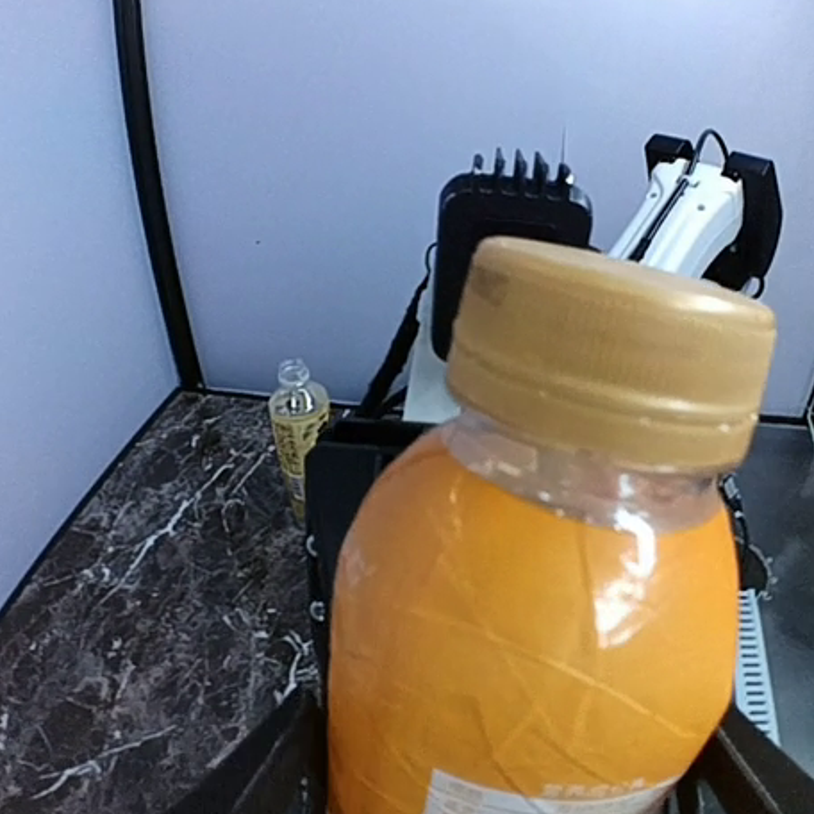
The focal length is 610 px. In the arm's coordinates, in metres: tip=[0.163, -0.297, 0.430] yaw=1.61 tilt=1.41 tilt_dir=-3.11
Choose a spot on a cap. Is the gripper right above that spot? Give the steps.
Cap: at (629, 363)
Spot straight below the gripper: (503, 717)
Offset right in the image ~ 0.010 m
Offset up in the image ~ 0.004 m
Image right, in the arm's axes = (cos(yaw), sin(yaw)) = (cos(1.61), sin(1.61)) = (-0.039, 0.999)
Image up, in the arm's axes = (-sin(yaw), cos(yaw)) = (-0.999, -0.039)
Move = offset right * image right + offset up * image up = 0.010 * (-0.039, 0.999) + 0.004 * (-0.999, -0.039) = (-0.004, 0.010) m
Target = tip + move = (0.163, -0.297) + (-0.004, 0.010) = (0.159, -0.287) m
Length of the move = sqrt((-0.004)**2 + 0.010**2) = 0.011 m
Lined up (within 0.02 m)? 0.011 < 0.02, so yes
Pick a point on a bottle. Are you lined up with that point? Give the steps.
Bottle: at (532, 648)
Spot straight below the gripper: (503, 717)
Offset right in the image ~ 0.001 m
Offset up in the image ~ -0.013 m, after correcting for the viewing angle (in raw pixels, the point is above the landing spot)
Image right, in the arm's axes = (cos(yaw), sin(yaw)) = (cos(1.61), sin(1.61)) = (-0.039, 0.999)
Image up, in the arm's axes = (-sin(yaw), cos(yaw)) = (-0.999, -0.039)
Move = offset right * image right + offset up * image up = 0.001 * (-0.039, 0.999) + (-0.013) * (-0.999, -0.039) = (0.013, 0.002) m
Target = tip + move = (0.163, -0.297) + (0.013, 0.002) = (0.176, -0.295) m
Length of the move = sqrt(0.013**2 + 0.002**2) = 0.013 m
Lined up (within 0.02 m)? 0.013 < 0.02, so yes
